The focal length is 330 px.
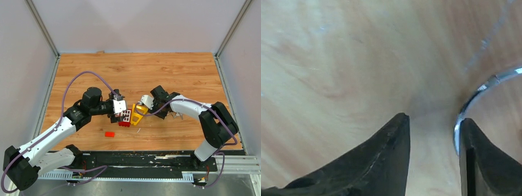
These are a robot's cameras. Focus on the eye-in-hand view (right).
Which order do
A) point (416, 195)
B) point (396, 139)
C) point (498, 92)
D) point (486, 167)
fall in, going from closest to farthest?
point (486, 167)
point (396, 139)
point (498, 92)
point (416, 195)

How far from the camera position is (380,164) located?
0.320 feet

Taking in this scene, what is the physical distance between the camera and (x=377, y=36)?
13.2 cm

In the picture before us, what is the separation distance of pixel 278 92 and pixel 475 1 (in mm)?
90

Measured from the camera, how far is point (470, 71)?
0.141m

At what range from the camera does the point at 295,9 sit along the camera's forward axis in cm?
12.6

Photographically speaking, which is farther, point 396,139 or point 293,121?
point 293,121

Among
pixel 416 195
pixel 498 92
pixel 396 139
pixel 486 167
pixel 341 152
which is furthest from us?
pixel 416 195

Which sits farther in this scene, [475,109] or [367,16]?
[475,109]

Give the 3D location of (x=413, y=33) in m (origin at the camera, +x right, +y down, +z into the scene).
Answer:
(0.009, -0.026, 0.131)

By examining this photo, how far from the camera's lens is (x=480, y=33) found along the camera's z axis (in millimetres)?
131

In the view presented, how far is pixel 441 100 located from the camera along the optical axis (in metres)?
0.151

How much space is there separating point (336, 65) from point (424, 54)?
0.119ft

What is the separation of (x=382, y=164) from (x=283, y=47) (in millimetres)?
65

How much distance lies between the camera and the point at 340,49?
0.136m

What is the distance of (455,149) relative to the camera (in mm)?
168

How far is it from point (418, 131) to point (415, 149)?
0.038 feet

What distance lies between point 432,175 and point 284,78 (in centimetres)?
9.1

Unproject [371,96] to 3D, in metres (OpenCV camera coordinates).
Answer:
(-0.008, -0.001, 0.149)

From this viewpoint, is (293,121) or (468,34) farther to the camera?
(293,121)

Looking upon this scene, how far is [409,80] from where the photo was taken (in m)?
0.144

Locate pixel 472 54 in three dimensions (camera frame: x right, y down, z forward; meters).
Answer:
(0.035, -0.018, 0.137)
